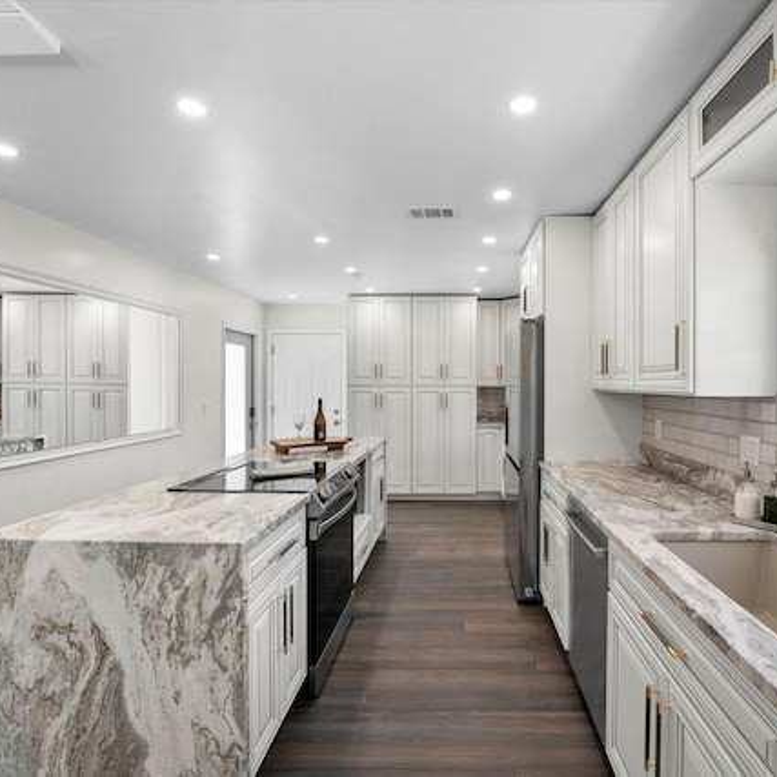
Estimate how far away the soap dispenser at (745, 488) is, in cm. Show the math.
Edge pixels: (746, 462), (746, 521)
Physical size ~ 21.0 cm
Size in pixels = 521 - 462 = 59 px
Focal length ~ 510 px
Depth = focal length * physical size / size in pixels = 510 * 21.0 / 59 = 181.5 cm
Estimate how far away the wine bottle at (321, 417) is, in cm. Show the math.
Edge pixels: (320, 398), (320, 442)
Physical size ~ 33.0 cm
Size in pixels = 442 - 398 = 44 px
Depth = focal length * physical size / size in pixels = 510 * 33.0 / 44 = 382.5 cm
